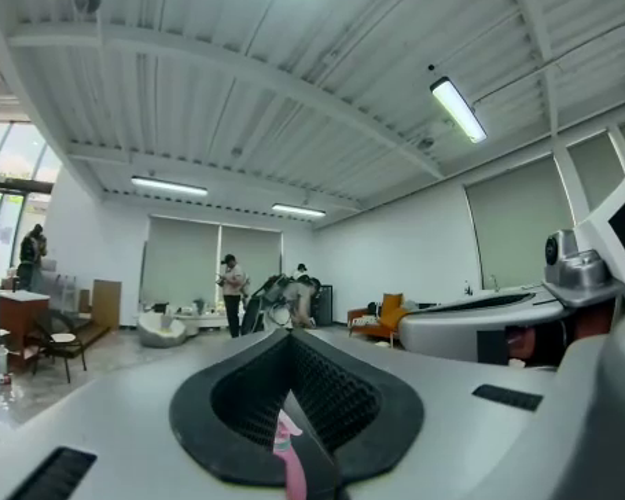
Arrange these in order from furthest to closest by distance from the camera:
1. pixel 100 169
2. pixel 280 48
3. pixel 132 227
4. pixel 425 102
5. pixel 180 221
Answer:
1. pixel 180 221
2. pixel 132 227
3. pixel 100 169
4. pixel 425 102
5. pixel 280 48

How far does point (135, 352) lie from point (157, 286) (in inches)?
74.71

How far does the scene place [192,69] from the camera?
1.25m

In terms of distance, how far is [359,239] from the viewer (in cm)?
497.2

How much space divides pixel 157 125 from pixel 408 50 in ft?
9.24

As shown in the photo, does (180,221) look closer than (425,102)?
No

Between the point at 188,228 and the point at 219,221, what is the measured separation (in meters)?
0.77

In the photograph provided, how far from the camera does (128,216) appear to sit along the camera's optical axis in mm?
3517

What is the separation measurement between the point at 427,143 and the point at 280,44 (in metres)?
1.86

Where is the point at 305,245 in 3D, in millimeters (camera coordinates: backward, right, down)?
(-6474, -212, -145)

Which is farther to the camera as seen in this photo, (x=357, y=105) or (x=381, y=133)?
(x=381, y=133)

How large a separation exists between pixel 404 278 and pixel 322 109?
3.49 meters

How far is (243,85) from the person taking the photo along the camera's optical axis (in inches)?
61.01

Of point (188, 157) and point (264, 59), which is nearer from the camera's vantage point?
point (264, 59)

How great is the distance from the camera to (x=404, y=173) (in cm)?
343.9

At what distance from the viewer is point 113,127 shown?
1.63 meters

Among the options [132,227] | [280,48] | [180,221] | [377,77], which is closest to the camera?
[280,48]

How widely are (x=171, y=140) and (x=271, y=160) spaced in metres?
1.48

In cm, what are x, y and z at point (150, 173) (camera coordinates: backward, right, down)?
(-280.4, -279.8, -127.7)

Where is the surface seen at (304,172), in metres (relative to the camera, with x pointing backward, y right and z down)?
(-3.343, -0.126, -1.311)

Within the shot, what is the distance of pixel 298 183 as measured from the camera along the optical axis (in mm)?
3748

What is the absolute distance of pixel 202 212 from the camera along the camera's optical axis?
4.61m

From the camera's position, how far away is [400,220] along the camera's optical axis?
4.17m
